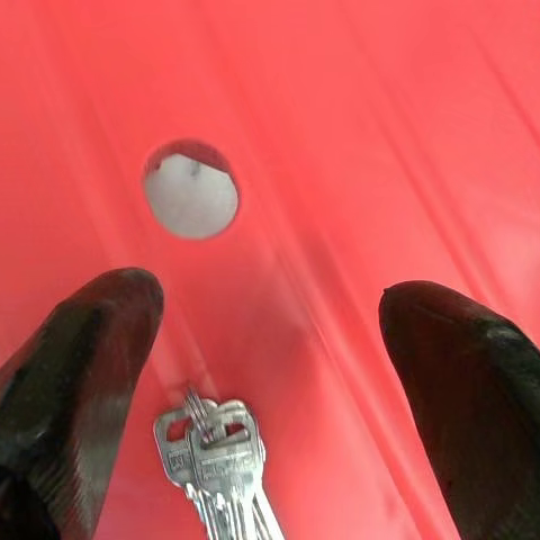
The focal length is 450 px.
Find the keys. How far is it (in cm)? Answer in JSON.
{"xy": [218, 460], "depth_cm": 11.6}
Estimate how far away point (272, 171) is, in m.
0.14
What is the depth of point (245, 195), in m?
0.14
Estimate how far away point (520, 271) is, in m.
0.14
